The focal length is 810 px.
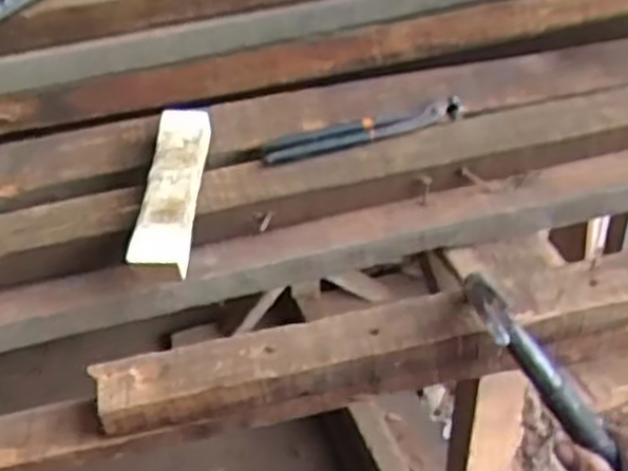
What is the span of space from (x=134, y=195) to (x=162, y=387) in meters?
0.221

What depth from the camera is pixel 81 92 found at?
837 mm

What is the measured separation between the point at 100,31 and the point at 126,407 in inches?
17.62

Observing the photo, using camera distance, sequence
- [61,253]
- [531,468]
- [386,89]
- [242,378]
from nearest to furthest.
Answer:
[242,378], [61,253], [386,89], [531,468]

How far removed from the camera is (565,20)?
83.5 cm

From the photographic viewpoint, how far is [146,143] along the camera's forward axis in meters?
0.824

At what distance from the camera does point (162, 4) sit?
886 mm

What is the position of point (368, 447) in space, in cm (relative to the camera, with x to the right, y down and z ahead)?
(9.5, 36.6, 140.1)

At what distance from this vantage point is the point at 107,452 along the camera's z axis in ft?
2.153

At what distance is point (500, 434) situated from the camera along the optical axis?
921 millimetres

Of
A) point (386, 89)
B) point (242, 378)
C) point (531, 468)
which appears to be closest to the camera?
point (242, 378)

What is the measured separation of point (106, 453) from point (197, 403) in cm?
8.8

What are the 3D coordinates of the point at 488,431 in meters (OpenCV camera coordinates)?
(0.195, 0.220, 0.909)

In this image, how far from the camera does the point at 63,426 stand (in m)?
0.667

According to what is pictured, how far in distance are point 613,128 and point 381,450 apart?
2.583 ft

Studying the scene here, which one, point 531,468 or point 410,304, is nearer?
point 410,304

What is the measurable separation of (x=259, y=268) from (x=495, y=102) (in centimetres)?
28.9

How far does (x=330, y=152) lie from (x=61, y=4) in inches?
13.51

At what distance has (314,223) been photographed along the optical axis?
795 millimetres

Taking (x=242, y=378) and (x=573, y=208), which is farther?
(x=573, y=208)

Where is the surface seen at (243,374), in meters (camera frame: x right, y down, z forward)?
(-0.057, 0.111, 0.647)

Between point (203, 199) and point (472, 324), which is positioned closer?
point (472, 324)

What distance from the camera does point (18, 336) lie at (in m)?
0.756
